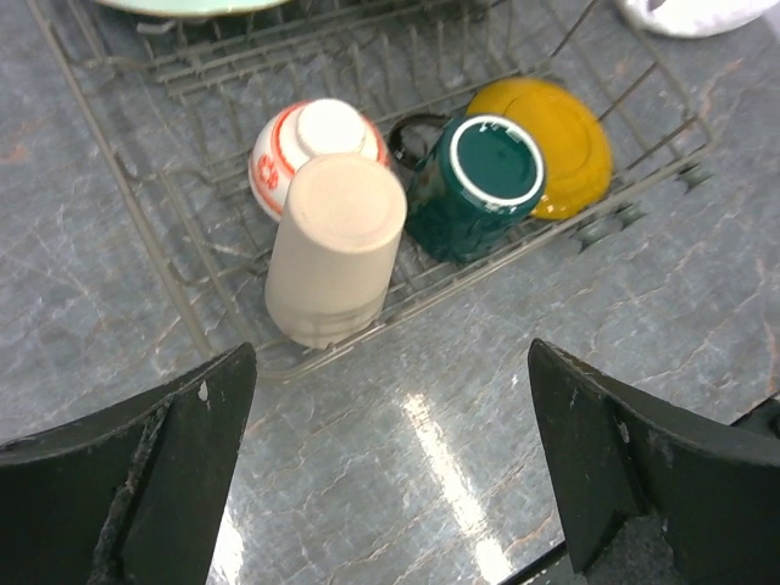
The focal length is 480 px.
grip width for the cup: 67 millimetres.
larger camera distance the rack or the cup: The rack.
